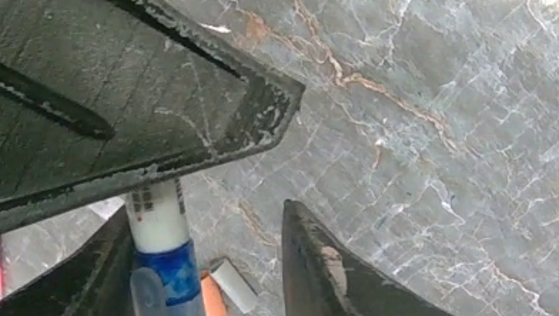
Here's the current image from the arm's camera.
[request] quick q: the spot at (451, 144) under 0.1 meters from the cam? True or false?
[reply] False.
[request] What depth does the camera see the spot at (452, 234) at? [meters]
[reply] Approx. 0.303 meters.
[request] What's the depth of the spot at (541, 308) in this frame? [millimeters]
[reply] Approx. 308 millimeters.
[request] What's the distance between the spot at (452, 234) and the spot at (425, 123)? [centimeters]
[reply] Approx. 5.8 centimeters.
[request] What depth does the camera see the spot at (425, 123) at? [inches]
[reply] Approx. 11.2 inches.
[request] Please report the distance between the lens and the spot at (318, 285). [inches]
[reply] Approx. 3.7 inches.
